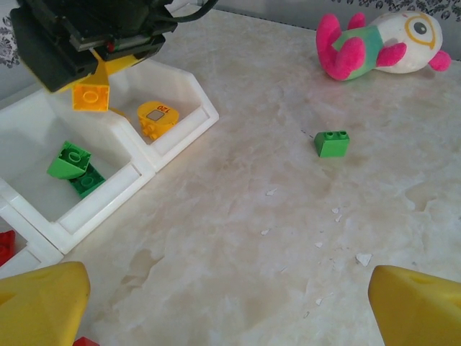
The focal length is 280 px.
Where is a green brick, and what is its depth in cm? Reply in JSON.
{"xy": [85, 184], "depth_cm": 32.2}
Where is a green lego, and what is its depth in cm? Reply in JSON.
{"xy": [332, 144], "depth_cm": 34.4}
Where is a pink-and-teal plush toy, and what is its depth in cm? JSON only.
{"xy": [400, 42], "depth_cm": 41.9}
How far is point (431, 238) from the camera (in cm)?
28.0
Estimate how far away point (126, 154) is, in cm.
31.0
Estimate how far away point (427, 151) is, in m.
0.358
